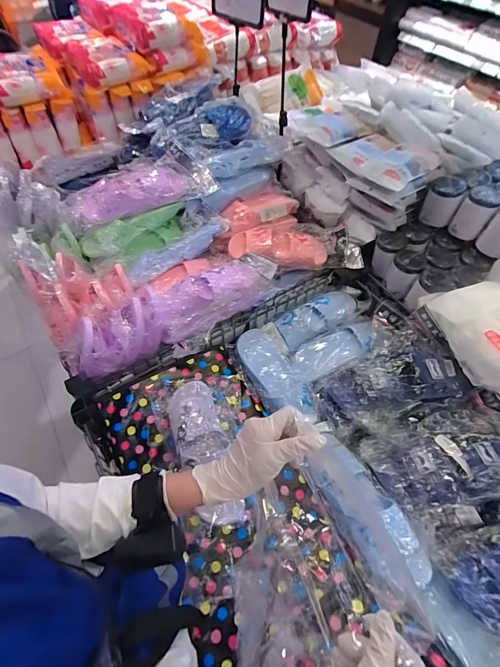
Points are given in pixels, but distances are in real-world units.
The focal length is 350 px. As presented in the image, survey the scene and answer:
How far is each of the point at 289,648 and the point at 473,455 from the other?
46.4 centimetres

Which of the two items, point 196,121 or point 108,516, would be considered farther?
point 196,121

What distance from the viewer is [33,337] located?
1932mm

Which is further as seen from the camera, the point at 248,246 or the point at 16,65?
the point at 16,65

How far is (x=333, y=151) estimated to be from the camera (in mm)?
1006

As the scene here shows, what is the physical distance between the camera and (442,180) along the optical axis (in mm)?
943

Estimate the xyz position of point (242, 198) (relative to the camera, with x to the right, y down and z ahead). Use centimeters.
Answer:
(-2.8, -42.3, 105.6)

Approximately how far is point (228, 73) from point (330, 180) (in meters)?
0.593

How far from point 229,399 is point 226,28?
1.394 metres

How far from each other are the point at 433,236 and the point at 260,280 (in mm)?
513

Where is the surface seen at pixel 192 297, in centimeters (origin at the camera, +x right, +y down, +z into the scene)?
(-14.1, -8.8, 81.4)

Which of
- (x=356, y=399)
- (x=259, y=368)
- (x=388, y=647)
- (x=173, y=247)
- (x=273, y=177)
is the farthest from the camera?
(x=273, y=177)

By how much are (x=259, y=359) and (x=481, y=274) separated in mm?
615

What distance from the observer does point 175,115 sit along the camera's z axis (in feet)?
3.585

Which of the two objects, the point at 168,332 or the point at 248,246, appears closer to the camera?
the point at 168,332

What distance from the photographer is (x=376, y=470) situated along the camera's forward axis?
0.727 meters

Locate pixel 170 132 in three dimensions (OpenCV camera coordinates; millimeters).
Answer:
(-259, -651, 1070)

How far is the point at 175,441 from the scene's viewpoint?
0.713 metres

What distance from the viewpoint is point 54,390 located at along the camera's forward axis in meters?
1.755

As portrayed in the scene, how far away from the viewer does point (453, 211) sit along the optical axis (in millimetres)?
945

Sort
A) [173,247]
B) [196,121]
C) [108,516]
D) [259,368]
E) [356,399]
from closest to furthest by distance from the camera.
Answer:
[108,516], [356,399], [259,368], [173,247], [196,121]

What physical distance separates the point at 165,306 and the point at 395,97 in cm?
105.6

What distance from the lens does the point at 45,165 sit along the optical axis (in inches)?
44.13
